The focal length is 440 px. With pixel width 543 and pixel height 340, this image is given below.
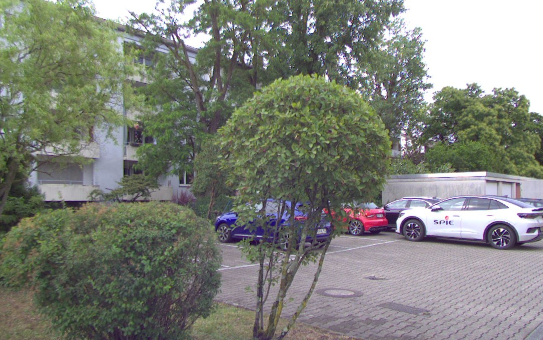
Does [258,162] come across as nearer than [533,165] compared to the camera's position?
Yes

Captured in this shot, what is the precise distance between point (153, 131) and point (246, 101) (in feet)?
64.3

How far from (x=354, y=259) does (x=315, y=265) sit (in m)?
1.55

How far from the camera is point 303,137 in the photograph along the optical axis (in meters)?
3.94

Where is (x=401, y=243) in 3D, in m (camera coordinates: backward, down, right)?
(-14.26, 2.28, 4.14)

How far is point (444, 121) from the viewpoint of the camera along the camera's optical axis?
52.0m

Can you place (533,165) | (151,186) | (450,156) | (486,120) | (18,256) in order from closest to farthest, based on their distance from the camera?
(18,256)
(151,186)
(450,156)
(533,165)
(486,120)

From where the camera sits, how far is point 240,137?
4408 mm

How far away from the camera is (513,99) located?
48.5 m

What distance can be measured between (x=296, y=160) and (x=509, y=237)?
11993 mm

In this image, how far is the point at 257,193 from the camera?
4.40 metres

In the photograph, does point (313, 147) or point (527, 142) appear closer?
point (313, 147)

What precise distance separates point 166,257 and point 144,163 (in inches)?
502

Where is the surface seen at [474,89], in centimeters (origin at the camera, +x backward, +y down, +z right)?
(-5030, -847, 2229)

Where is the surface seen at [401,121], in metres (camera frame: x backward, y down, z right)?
(-49.82, -5.17, 14.29)

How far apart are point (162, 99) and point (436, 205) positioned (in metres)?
14.8

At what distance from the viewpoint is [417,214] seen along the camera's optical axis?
15.3 meters

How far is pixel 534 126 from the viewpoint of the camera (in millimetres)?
52597

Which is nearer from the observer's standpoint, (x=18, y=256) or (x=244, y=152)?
(x=18, y=256)

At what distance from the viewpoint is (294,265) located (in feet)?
32.8

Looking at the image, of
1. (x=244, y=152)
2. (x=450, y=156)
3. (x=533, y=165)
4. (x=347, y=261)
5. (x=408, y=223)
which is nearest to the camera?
(x=244, y=152)

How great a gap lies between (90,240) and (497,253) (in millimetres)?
11835

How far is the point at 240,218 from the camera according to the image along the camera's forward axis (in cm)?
435
